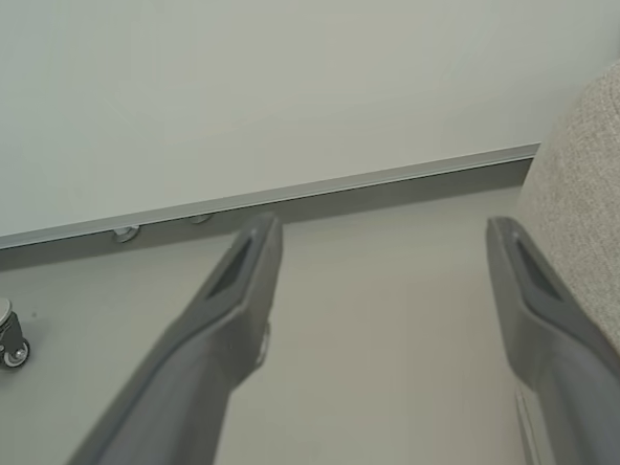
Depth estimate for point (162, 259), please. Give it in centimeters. It's roughly 70.9 centimeters from the lens.
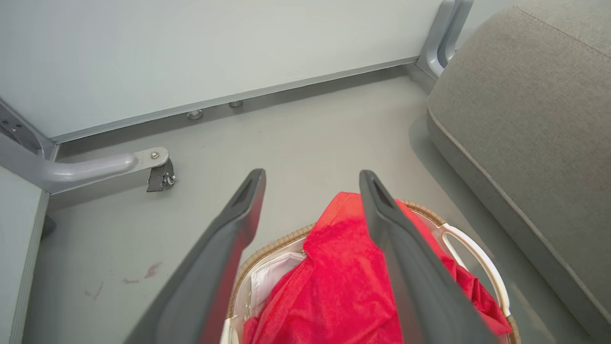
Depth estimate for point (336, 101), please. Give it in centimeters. It's roughly 66.0 centimeters from the lens.
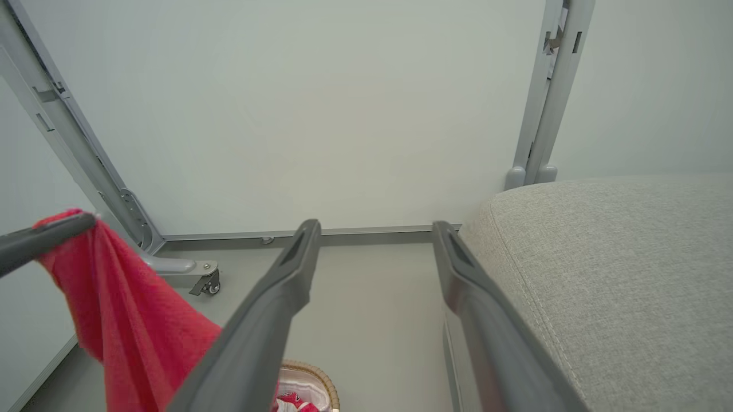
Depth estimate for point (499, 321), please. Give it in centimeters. It's roughly 6.7 centimeters from the lens.
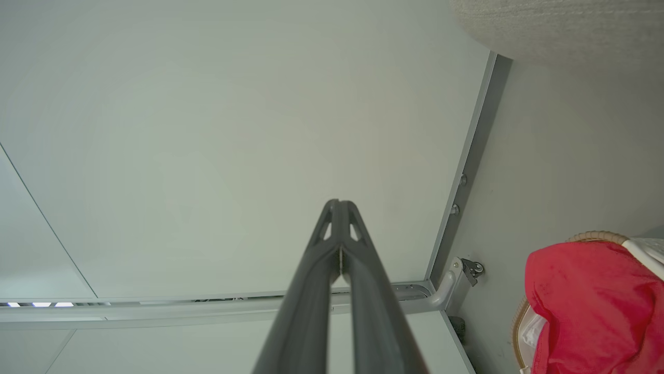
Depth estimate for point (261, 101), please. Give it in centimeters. It's roughly 58.1 centimeters from the lens.
